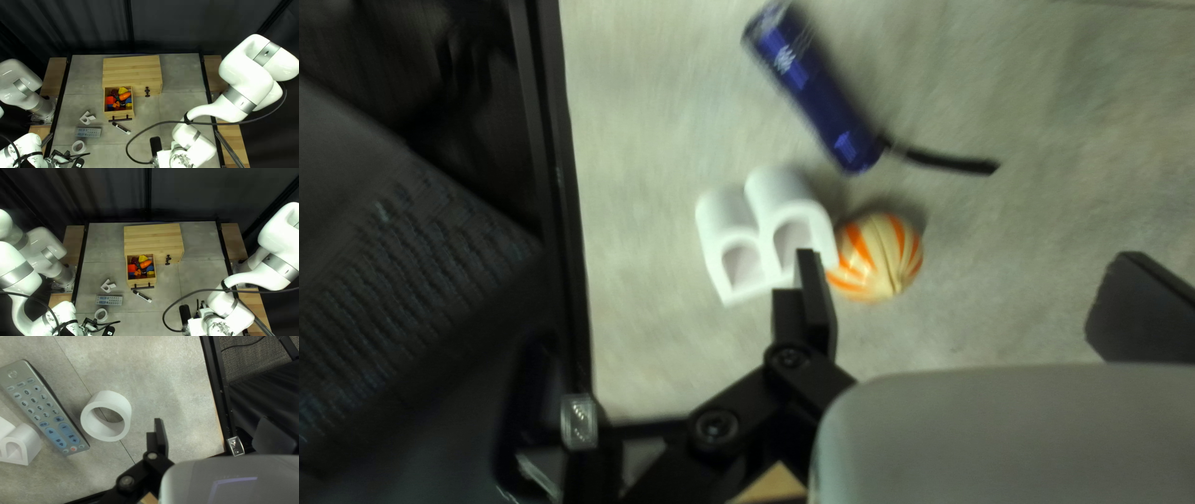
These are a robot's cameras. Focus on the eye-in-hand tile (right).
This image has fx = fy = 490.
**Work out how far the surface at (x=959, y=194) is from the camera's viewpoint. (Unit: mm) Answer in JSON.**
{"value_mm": 298}

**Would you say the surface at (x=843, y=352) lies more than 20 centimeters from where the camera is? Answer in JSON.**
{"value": true}

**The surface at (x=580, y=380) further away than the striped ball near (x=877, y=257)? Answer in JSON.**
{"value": true}

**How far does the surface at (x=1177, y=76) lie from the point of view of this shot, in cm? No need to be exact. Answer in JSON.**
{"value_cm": 28}

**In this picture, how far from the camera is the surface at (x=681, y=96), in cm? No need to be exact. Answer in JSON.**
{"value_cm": 23}

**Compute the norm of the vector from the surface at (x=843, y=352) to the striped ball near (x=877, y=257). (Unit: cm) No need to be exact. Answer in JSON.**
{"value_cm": 13}

